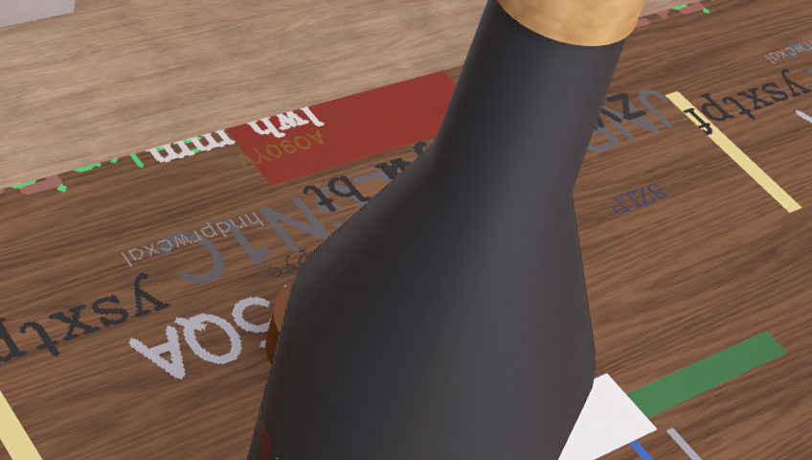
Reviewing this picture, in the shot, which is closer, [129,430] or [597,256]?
[129,430]

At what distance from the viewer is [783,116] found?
797 mm

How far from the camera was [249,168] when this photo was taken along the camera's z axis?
0.676 m

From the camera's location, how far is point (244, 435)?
57.1cm

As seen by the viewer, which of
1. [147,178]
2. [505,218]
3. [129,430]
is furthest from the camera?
[147,178]

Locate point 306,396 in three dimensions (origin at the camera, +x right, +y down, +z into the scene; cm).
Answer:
(-2.3, 3.8, 35.6)

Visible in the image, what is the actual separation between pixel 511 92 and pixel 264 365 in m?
0.311

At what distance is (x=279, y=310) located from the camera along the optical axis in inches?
23.35

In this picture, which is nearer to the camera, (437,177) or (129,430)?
(437,177)

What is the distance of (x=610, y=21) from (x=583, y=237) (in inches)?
15.95

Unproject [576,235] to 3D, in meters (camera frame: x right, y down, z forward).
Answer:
(0.038, 0.001, 0.345)

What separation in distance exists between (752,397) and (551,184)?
353mm

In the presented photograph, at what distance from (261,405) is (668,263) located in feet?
1.119

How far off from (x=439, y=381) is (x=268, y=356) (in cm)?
26.8

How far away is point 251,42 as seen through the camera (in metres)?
2.029

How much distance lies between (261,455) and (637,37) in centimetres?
48.5

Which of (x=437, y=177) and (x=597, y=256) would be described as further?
(x=597, y=256)

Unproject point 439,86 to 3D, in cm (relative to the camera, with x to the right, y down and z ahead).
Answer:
(1.6, -6.9, 74.9)

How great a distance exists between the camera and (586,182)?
722 millimetres

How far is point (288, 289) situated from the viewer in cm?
60.2

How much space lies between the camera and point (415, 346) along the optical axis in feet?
1.105

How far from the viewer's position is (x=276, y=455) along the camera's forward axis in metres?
0.378

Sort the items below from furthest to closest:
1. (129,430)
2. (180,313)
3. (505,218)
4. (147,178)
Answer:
1. (147,178)
2. (180,313)
3. (129,430)
4. (505,218)
